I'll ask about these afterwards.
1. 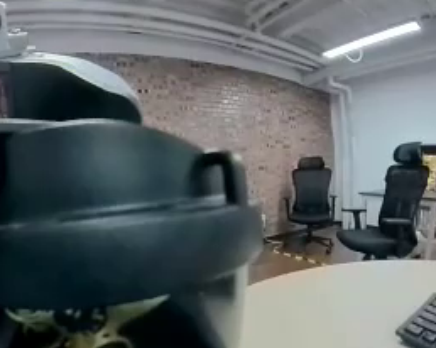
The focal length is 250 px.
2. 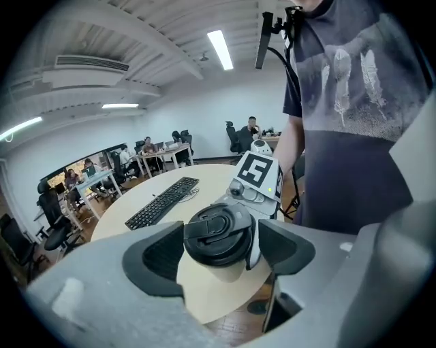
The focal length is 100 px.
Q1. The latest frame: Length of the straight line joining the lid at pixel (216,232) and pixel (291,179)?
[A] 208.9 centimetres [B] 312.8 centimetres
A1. A

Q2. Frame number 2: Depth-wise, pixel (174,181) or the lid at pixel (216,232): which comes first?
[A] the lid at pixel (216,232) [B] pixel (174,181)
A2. A

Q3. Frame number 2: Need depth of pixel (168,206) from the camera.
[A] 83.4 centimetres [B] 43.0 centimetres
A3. B

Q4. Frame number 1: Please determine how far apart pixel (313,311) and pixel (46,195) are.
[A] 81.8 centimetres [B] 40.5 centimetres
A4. B

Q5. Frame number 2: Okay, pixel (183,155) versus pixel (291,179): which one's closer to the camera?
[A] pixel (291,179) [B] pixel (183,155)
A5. A

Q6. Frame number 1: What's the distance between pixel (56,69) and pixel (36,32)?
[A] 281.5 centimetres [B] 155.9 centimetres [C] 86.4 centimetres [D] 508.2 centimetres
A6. A

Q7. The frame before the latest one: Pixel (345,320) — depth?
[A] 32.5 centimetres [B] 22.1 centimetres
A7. A

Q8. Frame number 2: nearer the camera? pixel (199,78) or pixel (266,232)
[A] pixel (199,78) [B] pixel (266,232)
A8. B

